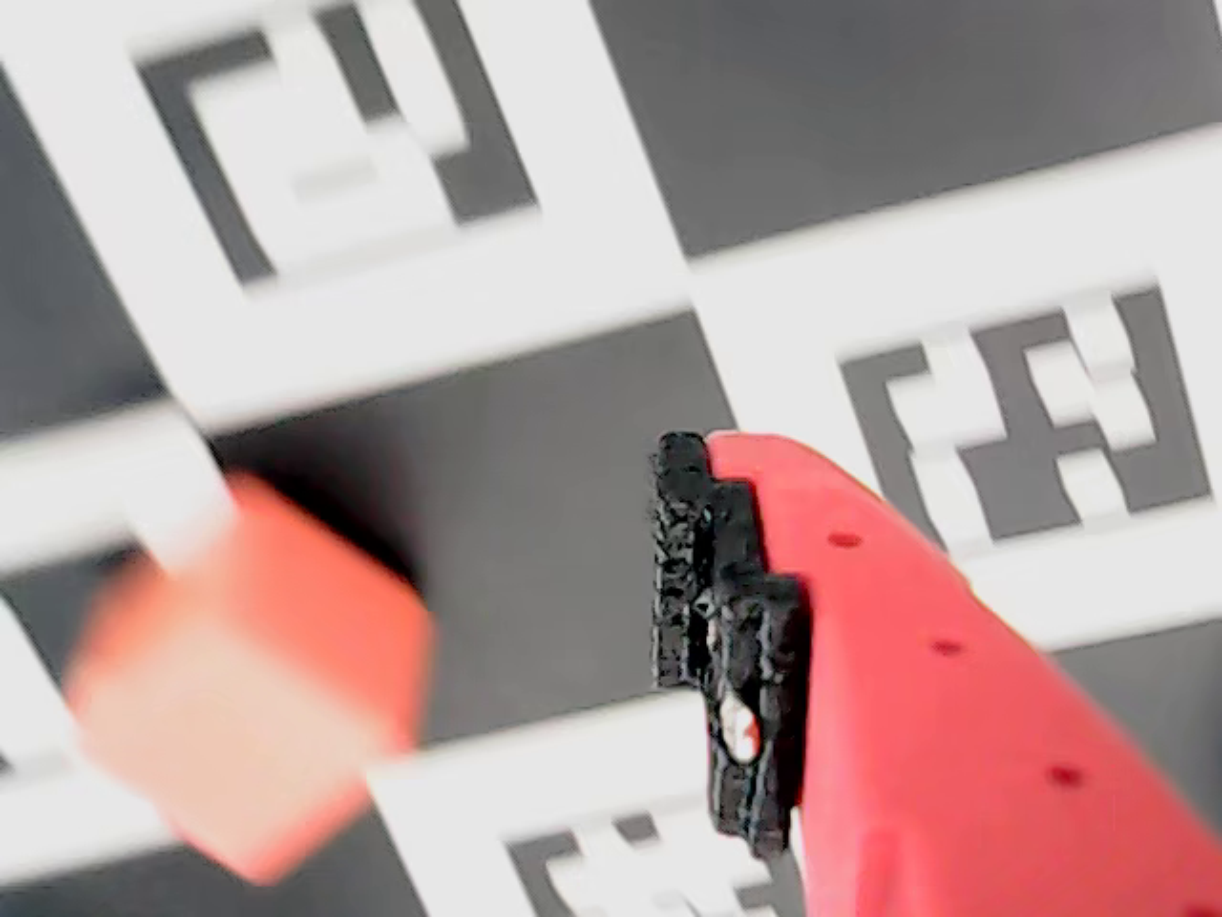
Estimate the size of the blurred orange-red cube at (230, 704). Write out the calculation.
True size ≈ 3.8 cm
Opposite edges: (147, 797), (365, 556)
Size in the image = √((365 − 147)² + (797 − 556)²) = 325 px
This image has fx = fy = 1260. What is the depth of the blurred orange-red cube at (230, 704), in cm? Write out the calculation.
Distance = focal length × true size ÷ size in the image = 1260 × 3.8 ÷ 325 = 14.7 cm
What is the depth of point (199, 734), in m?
0.139
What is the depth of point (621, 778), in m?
0.176
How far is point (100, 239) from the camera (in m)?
0.143
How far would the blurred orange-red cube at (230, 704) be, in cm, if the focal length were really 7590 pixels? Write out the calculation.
Distance = focal length × true size ÷ size in the image = 7590 × 3.8 ÷ 325 = 88.7 cm
